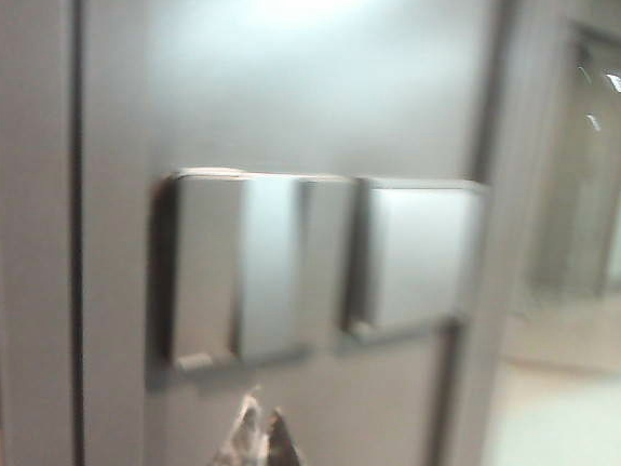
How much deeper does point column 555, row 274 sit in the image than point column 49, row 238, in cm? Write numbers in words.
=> three hundred twenty centimetres
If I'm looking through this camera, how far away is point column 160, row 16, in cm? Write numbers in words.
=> eighteen centimetres
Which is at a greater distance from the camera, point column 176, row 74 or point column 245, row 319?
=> point column 245, row 319
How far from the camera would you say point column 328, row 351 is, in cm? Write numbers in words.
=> twenty-nine centimetres
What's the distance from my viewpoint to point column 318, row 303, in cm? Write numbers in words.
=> twenty-six centimetres
